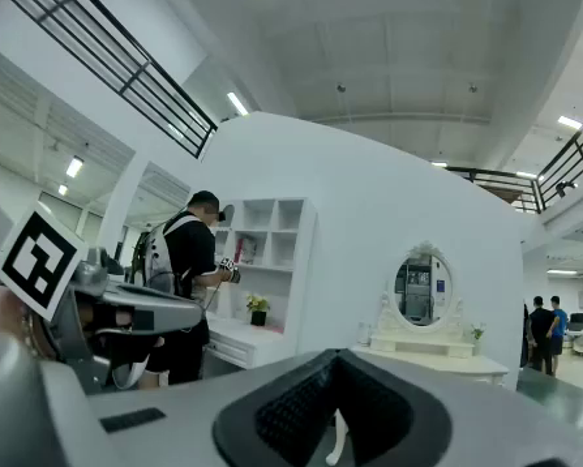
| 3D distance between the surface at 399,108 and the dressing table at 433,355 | 5.66 metres |
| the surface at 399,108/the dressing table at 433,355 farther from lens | the surface at 399,108 |
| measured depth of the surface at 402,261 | 1.34 metres |
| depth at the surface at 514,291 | 0.86 metres |
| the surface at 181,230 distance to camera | 1.13 metres |
